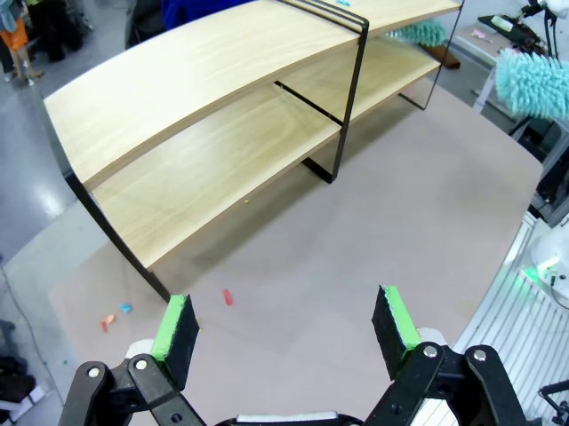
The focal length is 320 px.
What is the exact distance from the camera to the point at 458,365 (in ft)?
0.291

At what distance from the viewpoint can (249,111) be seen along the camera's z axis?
56.4 centimetres

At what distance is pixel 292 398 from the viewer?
1.503ft

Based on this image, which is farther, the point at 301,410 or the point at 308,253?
the point at 308,253

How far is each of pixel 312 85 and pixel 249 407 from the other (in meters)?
0.598

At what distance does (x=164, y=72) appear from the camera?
0.331 meters

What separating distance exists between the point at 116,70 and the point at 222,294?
39.5 cm

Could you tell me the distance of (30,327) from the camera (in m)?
1.112

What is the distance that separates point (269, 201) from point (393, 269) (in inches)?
10.96

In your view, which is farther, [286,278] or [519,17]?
[519,17]

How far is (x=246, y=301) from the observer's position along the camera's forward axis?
54.2 cm

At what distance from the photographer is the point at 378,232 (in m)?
0.621

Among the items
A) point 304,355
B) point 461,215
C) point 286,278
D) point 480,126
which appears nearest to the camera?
point 304,355

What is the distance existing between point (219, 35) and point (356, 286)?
0.463 m

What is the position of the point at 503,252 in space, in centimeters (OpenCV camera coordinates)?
(48.7, 7.7, 60.0)

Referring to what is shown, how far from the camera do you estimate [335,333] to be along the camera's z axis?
1.694ft

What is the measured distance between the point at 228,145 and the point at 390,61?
1.487ft

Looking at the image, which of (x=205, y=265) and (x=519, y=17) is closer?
(x=205, y=265)

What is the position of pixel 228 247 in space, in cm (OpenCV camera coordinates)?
(-10.5, 5.5, 59.5)

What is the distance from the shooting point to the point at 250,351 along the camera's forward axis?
496 millimetres

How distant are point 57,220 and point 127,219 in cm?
138.3

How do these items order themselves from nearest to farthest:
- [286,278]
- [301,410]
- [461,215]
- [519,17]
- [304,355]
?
[301,410]
[304,355]
[286,278]
[461,215]
[519,17]

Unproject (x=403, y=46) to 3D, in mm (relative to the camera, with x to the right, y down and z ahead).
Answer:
(309, -446, 720)
